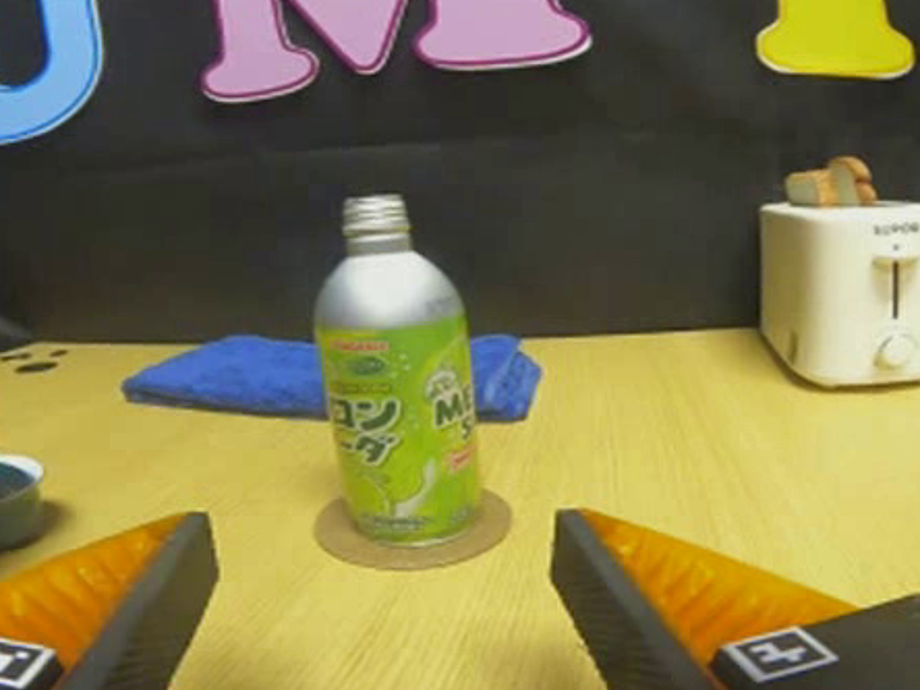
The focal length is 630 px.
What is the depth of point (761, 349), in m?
0.495
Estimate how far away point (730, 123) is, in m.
0.481
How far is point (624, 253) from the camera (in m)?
0.560
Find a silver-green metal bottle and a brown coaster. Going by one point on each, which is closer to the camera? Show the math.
Silver-green metal bottle: at (388, 322), depth ≈ 25.0 cm
Brown coaster: at (334, 529), depth ≈ 29.4 cm
Depths: 25.0 < 29.4
Answer: silver-green metal bottle
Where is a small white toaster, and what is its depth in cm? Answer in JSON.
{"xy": [858, 260], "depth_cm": 34.5}
